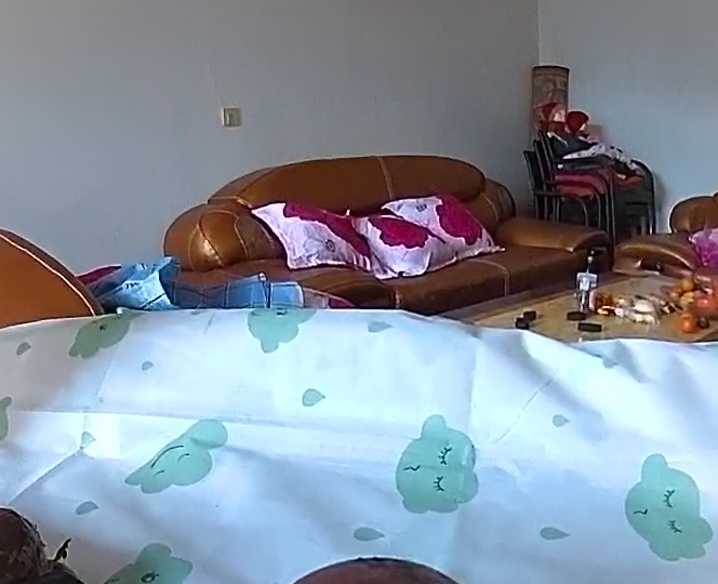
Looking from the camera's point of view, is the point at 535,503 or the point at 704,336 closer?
the point at 535,503

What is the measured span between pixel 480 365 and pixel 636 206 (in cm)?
398.6

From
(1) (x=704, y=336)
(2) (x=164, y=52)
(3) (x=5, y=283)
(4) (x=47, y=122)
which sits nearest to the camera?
(3) (x=5, y=283)

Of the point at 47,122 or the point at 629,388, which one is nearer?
the point at 629,388

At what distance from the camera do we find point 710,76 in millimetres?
3671

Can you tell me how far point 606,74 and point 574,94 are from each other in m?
0.284

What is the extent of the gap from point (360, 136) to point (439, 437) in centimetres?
328.5

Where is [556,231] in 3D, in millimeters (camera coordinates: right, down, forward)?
(1064, -361, 3534)

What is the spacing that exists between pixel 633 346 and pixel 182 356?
0.279 metres

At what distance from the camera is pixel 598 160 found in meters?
3.930

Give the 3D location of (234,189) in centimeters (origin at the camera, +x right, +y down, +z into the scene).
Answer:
(-54.2, -46.6, 288.7)

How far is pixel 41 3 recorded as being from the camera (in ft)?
7.617

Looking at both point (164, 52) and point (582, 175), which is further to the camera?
point (582, 175)

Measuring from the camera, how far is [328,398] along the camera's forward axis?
1.245 feet

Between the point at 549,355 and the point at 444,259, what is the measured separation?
253.3 centimetres

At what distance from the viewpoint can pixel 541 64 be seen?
4.525m

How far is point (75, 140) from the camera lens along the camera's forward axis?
8.209 ft

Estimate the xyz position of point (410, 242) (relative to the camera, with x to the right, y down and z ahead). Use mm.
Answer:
(214, -211, 2806)

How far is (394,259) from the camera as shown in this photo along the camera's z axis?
269.5 cm

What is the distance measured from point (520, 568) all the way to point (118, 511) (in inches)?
7.97

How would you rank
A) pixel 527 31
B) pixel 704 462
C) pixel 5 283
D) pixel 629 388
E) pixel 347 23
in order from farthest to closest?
1. pixel 527 31
2. pixel 347 23
3. pixel 5 283
4. pixel 629 388
5. pixel 704 462

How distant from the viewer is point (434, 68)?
3834mm

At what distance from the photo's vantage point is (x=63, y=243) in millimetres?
2502
